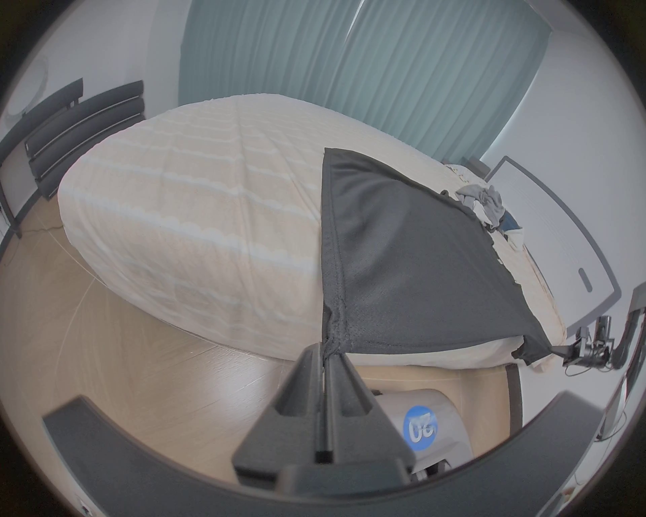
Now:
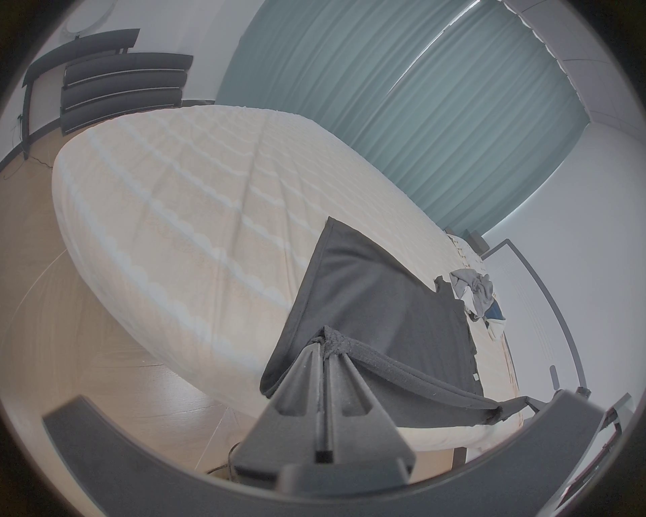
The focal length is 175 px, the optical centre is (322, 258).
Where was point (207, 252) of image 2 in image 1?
[226, 191]
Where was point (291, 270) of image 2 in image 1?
[302, 191]
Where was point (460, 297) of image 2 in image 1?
[472, 211]
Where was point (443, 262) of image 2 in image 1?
[446, 184]
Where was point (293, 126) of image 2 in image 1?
[263, 102]
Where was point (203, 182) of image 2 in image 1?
[203, 153]
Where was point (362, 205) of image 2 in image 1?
[350, 145]
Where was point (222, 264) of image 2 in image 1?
[242, 196]
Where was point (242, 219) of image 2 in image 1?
[247, 167]
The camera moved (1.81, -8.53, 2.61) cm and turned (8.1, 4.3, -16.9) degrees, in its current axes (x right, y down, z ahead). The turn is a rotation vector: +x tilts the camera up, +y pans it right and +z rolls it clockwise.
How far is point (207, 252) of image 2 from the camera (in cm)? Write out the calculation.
Match in image 1: (226, 191)
Lens distortion: too large to triangulate
Depth by eye ≈ 17.7 cm
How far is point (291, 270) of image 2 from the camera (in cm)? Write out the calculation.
Match in image 1: (302, 191)
Lens distortion: small
Corrected for the turn = (302, 191) rotated by (-8.1, -4.3, 16.9) degrees = (306, 213)
Shift in y = 213 - 270 = -57 px
Pixels from centre = 213 - 258 = -45 px
Depth = (focal length × move down - pixels from centre × move ahead) / shift = (175 × (-8.53) - (-45) × 2.61) / (-57) = (-1492.75 - (-117.45)) / (-57) = -1375.3 / (-57) = 24.1 cm
